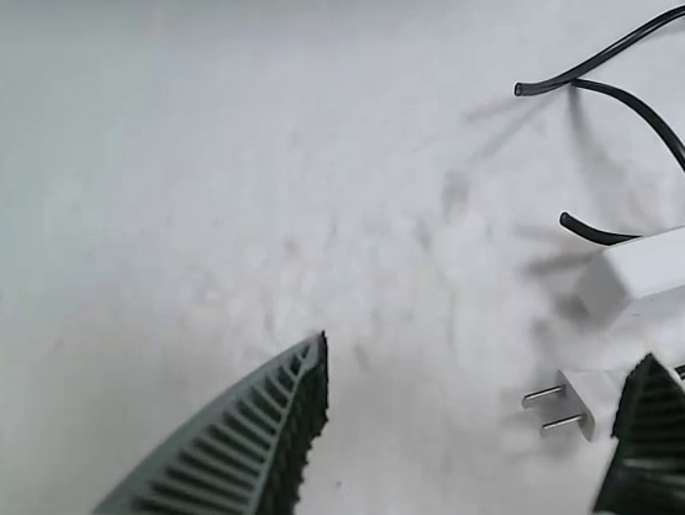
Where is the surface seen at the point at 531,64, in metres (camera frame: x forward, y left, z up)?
(0.234, -0.080, 0.081)

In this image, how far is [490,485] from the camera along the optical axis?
177 mm

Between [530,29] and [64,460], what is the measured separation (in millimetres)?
248

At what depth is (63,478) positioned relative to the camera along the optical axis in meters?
0.193

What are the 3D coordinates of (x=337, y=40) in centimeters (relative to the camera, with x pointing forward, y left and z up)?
(25.3, 0.2, 9.9)

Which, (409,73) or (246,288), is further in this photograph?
(409,73)

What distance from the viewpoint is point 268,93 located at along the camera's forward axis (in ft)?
0.809

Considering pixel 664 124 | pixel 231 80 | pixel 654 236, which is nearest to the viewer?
pixel 654 236

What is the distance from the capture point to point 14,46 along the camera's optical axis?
0.279 meters

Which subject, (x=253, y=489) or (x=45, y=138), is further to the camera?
(x=45, y=138)

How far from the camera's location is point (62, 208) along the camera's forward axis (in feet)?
0.780

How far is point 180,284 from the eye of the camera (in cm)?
21.7

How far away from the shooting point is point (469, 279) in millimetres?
202

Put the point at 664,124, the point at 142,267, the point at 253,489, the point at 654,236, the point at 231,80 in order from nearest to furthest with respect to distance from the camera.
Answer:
the point at 253,489 < the point at 654,236 < the point at 664,124 < the point at 142,267 < the point at 231,80

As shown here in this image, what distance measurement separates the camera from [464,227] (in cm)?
21.0

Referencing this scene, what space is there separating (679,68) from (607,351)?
0.124m

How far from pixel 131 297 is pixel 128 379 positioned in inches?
1.25

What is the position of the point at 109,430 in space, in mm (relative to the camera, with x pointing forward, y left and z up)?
(198, 81, -60)

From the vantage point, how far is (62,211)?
23.7 cm

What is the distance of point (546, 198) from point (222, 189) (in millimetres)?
128

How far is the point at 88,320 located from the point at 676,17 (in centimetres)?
26.8

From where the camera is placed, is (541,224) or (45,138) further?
(45,138)

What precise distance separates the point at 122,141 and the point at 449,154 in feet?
0.465
